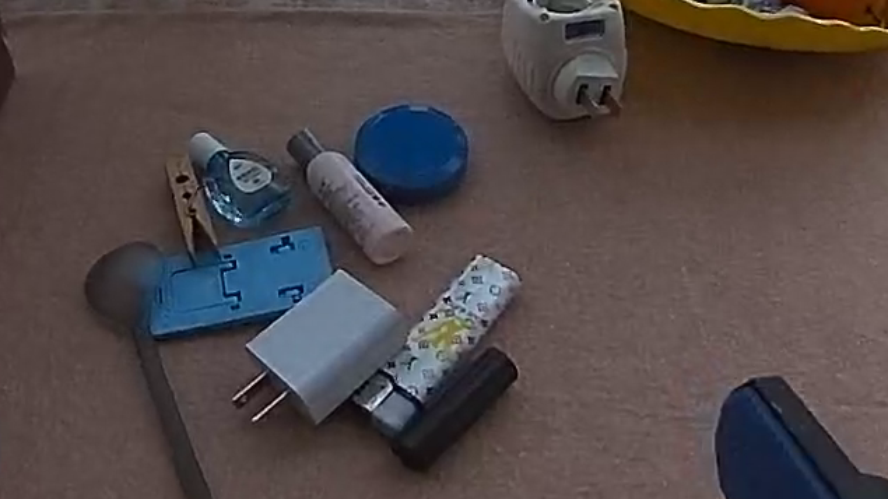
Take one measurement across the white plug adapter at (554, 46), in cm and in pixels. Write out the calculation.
Physical size ≈ 5.9 cm
Opposite edges: (501, 46), (627, 46)
Apparent size = 627 − 501 = 126 px
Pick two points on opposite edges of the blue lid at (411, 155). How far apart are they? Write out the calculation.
Physical size ≈ 5.1 cm
Opposite edges: (351, 155), (469, 155)
Apparent size = 469 − 351 = 118 px
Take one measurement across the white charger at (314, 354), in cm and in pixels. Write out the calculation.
Physical size ≈ 3.8 cm
Opposite edges: (278, 316), (350, 392)
Apparent size = √((350 − 278)² + (392 − 316)²) = 105 px
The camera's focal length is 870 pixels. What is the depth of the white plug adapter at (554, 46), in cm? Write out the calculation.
Depth = focal length × physical size ÷ apparent size = 870 × 5.9 ÷ 126 = 40.7 cm
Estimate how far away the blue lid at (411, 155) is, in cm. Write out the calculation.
Depth = focal length × physical size ÷ apparent size = 870 × 5.1 ÷ 118 = 37.6 cm
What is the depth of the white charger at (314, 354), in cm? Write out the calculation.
Depth = focal length × physical size ÷ apparent size = 870 × 3.8 ÷ 105 = 31.5 cm
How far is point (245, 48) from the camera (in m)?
0.45
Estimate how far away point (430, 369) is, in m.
0.30
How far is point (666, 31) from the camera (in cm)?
44.9
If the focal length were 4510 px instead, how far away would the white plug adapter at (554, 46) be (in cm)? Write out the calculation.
Depth = focal length × physical size ÷ apparent size = 4510 × 5.9 ÷ 126 = 211.2 cm
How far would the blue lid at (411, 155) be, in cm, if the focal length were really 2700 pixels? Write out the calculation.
Depth = focal length × physical size ÷ apparent size = 2700 × 5.1 ÷ 118 = 116.7 cm
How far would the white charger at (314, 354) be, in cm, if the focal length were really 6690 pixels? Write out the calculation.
Depth = focal length × physical size ÷ apparent size = 6690 × 3.8 ÷ 105 = 242.1 cm
